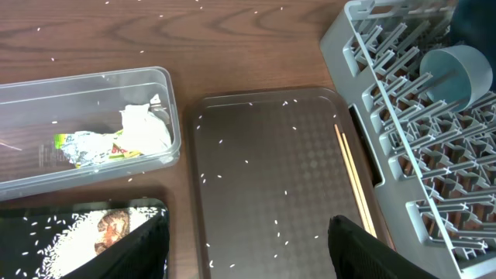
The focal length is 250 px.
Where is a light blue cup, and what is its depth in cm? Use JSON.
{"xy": [457, 74], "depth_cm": 41.6}
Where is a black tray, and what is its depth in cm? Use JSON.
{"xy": [77, 205], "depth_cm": 36.6}
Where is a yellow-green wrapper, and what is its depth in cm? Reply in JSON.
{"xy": [85, 147], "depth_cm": 35.2}
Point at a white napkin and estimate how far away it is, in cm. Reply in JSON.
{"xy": [143, 127], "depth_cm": 39.1}
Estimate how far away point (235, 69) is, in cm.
48.2
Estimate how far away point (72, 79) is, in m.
0.330
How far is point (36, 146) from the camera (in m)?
0.386
